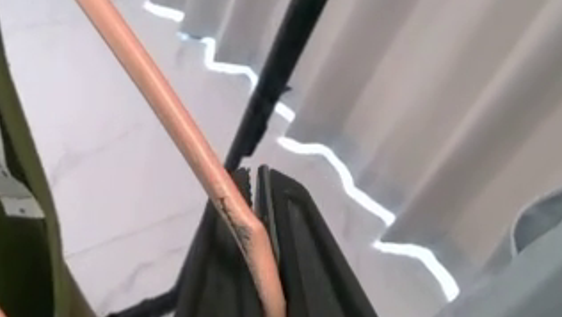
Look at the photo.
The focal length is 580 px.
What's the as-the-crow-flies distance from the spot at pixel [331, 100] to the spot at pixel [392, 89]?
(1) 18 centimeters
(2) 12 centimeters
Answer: 1
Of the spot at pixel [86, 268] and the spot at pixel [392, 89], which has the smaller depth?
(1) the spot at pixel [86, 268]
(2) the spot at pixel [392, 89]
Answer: 1
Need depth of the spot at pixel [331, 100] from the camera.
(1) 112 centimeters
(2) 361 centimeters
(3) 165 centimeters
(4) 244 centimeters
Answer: 3
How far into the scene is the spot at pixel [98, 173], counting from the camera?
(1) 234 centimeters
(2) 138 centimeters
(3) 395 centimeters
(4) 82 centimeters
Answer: 2
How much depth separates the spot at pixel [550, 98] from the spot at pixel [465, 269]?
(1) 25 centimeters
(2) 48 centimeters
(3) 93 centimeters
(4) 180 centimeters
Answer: 1
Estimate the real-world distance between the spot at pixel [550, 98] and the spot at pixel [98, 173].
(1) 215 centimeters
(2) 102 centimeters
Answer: 2
